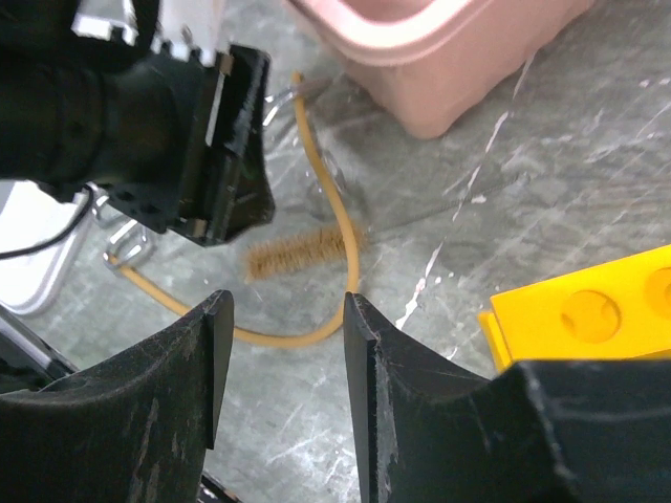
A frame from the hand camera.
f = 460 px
Q1. Checking: how far is the spot at 454,304 from my camera right now? Give it in mm.
A1. 296 mm

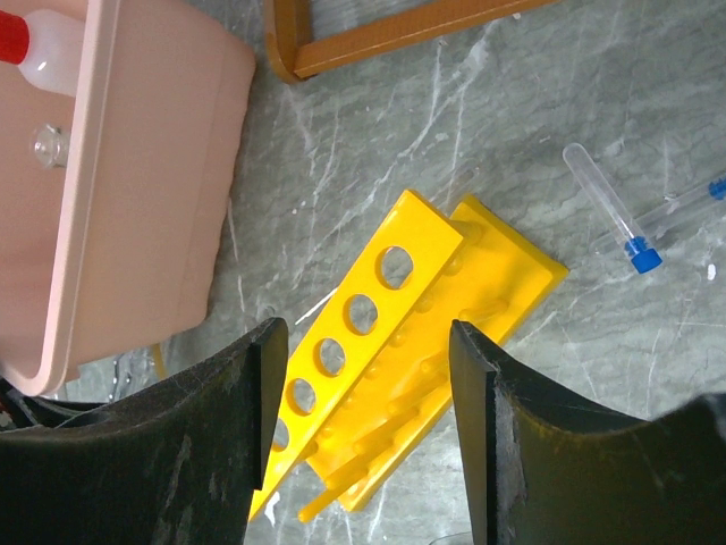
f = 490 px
Q2. Checking: how far is the spot at 26,407 from my camera right now? Give it in mm.
A2. 354 mm

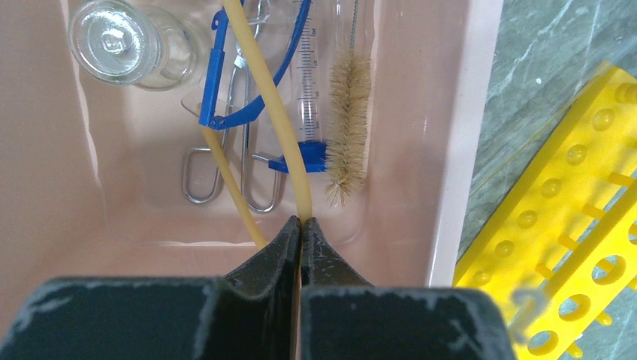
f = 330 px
Q3. Checking: how far is the spot at 477,285 from my camera right now? Give it in mm.
A3. 291 mm

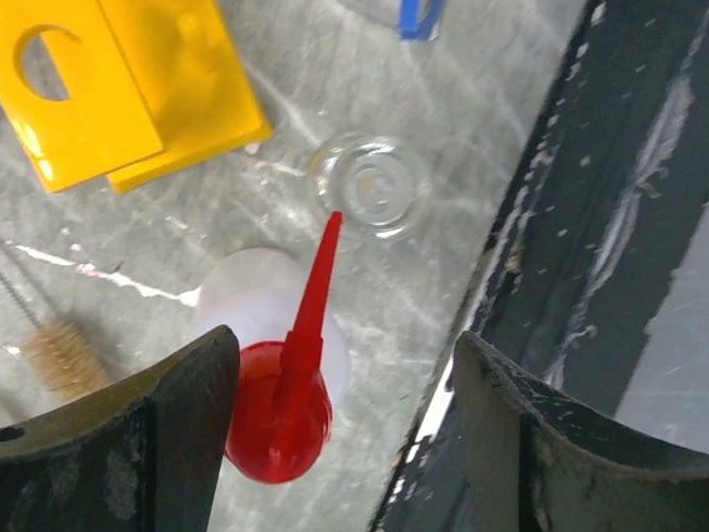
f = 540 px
Q4. Checking: how far is the spot at 370,395 from my camera right now? Give it in mm.
A4. 301 mm

